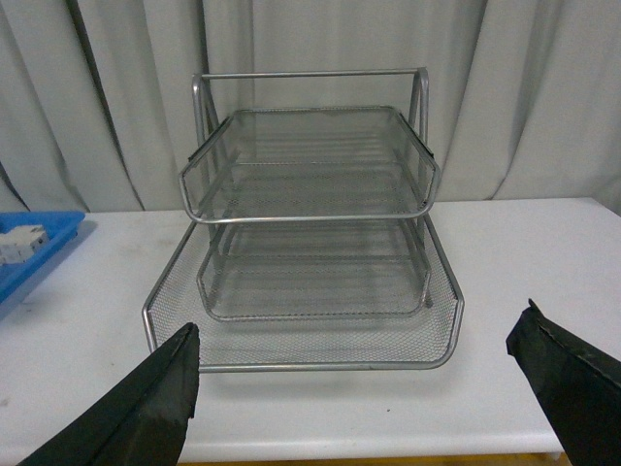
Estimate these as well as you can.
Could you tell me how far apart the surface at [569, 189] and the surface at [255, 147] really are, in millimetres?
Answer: It comes to 580 millimetres.
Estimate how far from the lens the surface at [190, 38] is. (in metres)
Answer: Approximately 0.567 metres.
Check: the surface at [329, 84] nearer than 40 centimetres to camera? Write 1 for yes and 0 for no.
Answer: 0
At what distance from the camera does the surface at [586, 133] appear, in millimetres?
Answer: I'd estimate 643 millimetres.
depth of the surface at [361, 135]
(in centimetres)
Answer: Roughly 66.5 centimetres from the viewpoint.
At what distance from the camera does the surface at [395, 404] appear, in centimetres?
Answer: Somewhere near 37.9 centimetres.
